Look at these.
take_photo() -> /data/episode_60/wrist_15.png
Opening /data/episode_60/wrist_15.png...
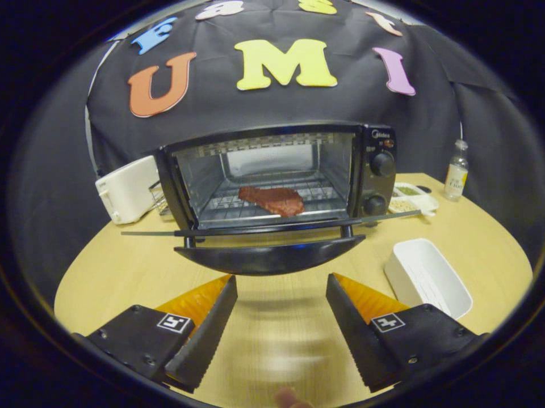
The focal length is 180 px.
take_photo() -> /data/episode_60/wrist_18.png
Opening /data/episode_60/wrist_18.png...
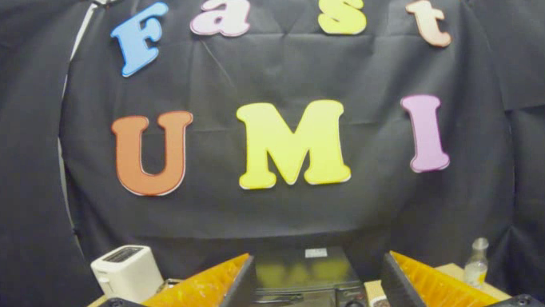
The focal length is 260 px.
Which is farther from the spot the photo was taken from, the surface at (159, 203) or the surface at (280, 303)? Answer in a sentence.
The more distant is the surface at (159, 203).
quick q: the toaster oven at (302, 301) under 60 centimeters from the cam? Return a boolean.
True
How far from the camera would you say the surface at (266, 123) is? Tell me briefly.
About 84 centimeters.
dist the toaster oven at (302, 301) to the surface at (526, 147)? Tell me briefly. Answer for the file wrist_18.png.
Approximately 99 centimeters.
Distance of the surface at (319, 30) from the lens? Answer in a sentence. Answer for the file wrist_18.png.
It's 87 centimeters away.
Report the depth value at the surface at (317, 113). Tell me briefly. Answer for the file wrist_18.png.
Roughly 84 centimeters from the viewpoint.
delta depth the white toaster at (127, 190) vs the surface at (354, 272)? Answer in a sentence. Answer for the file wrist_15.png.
The white toaster at (127, 190) sits 17 centimeters further back.
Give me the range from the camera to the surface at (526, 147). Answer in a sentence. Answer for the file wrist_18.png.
Its depth is about 61 centimeters.
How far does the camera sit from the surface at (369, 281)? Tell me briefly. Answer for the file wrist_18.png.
72 centimeters.
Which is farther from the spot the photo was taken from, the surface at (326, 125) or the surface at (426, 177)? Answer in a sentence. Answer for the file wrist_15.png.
I think the surface at (426, 177).
